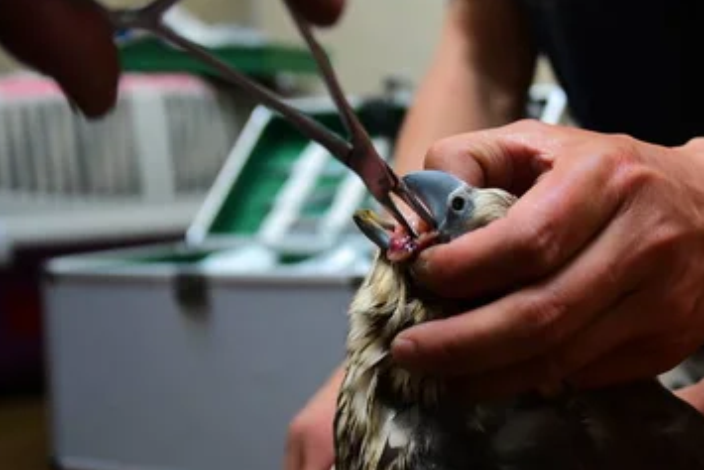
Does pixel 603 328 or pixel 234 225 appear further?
pixel 234 225

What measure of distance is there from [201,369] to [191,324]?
1.7 inches

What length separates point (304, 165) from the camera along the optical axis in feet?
4.91

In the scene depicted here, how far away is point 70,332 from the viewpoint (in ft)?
4.07

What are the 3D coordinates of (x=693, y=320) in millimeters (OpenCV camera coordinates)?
(136, 34, 481)

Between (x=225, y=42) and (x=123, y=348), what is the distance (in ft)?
1.19

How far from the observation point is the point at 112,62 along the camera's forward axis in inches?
21.7

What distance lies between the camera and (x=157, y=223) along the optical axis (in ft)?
5.65

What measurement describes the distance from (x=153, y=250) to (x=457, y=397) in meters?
0.93

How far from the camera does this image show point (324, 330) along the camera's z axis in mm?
1067

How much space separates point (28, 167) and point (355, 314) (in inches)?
47.2

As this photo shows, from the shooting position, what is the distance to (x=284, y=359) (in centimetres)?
109

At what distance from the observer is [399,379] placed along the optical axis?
0.50m

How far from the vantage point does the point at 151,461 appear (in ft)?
3.87

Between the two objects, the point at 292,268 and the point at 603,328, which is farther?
the point at 292,268

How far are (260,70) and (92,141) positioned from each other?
1.32 ft

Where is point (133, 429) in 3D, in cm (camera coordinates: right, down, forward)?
(-21, 19, 119)

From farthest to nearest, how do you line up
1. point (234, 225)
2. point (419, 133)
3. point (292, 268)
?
point (234, 225) > point (292, 268) > point (419, 133)

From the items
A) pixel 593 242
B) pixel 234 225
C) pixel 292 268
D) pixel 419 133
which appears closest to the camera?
pixel 593 242

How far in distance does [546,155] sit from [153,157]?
4.24 ft

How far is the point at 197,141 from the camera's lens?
1740 mm

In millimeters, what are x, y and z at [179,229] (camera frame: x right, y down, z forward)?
(-242, -8, 1734)
